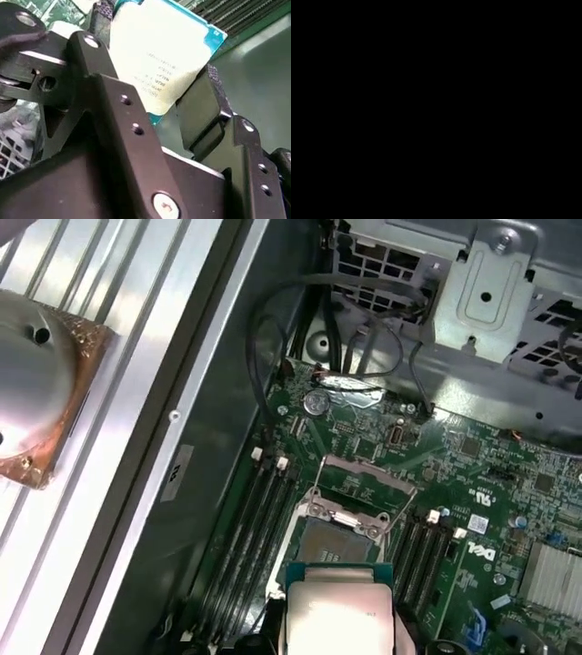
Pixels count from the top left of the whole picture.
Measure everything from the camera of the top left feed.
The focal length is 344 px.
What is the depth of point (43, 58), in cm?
9.6
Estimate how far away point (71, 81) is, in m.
0.10
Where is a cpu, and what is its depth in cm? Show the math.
Location: (170, 28)
Edges: (110, 29), (193, 80)
Size in the image = sqrt((193 - 110)**2 + (80 - 29)**2) = 97 px
Actual size ~ 3.9 cm
Depth = focal length * actual size / size in the image = 344 * 3.9 / 97 = 13.8 cm
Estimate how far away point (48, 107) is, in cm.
10.7
